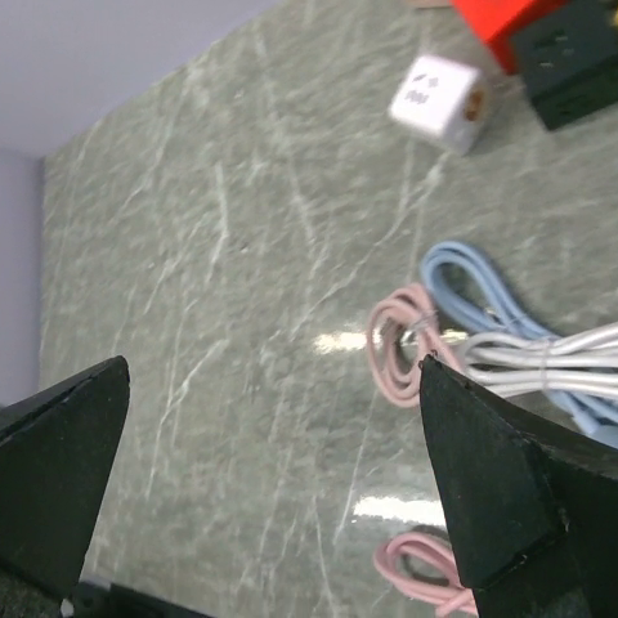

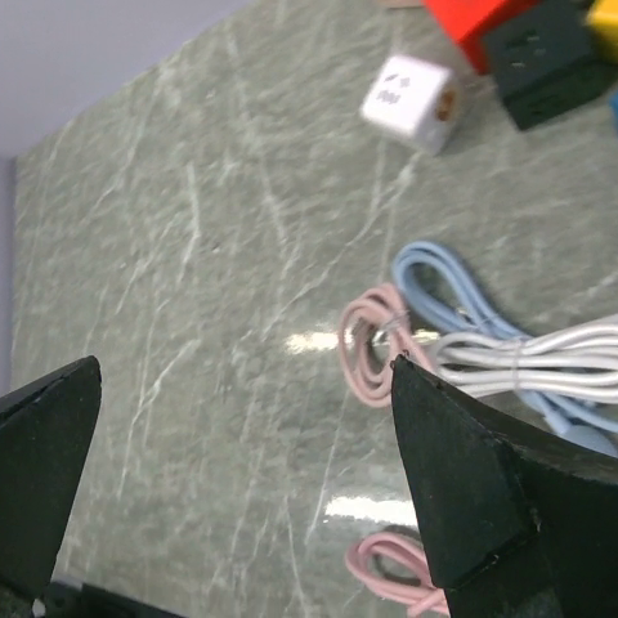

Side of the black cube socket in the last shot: right.
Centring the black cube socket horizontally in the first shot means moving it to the left.
